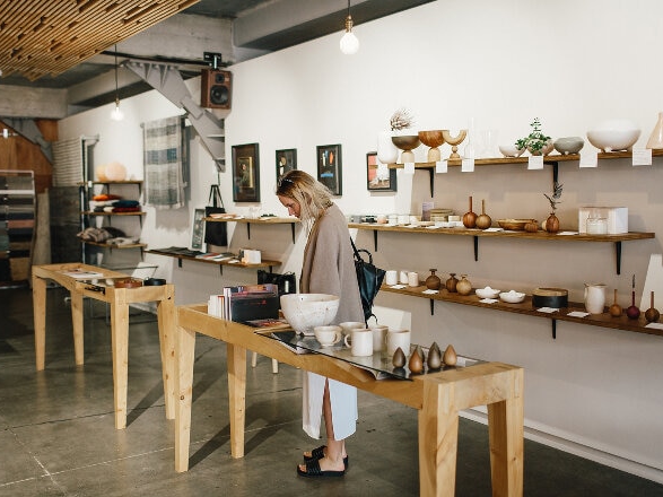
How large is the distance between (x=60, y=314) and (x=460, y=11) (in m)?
7.11

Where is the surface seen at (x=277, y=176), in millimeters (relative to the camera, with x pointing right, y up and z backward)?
(-553, 732, -7604)

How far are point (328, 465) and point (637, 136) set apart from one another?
8.34 ft

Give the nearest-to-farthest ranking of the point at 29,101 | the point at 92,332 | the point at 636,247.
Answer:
1. the point at 636,247
2. the point at 92,332
3. the point at 29,101

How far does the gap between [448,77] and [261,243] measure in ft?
10.5

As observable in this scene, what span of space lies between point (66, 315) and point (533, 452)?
23.6 ft

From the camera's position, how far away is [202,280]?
9147 mm

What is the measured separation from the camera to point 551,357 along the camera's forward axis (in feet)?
15.9

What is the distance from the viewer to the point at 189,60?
27.2 ft

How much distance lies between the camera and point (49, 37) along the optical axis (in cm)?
690

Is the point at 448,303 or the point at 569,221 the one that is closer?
the point at 569,221

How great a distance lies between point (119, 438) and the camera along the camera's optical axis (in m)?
4.97

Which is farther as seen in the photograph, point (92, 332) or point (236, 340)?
point (92, 332)

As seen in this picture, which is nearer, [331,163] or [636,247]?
[636,247]

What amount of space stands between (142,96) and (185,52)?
249cm

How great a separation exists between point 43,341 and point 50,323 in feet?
8.63

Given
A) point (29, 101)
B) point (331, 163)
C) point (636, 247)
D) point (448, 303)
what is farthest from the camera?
point (29, 101)

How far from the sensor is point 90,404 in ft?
18.9

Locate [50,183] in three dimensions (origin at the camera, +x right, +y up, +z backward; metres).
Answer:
(-5.30, 1.22, -14.01)

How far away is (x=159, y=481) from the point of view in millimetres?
4216

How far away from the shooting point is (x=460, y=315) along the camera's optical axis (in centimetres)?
552

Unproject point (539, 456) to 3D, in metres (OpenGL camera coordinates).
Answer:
(1.28, -1.29, -4.63)

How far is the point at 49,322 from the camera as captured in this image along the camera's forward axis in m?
9.47
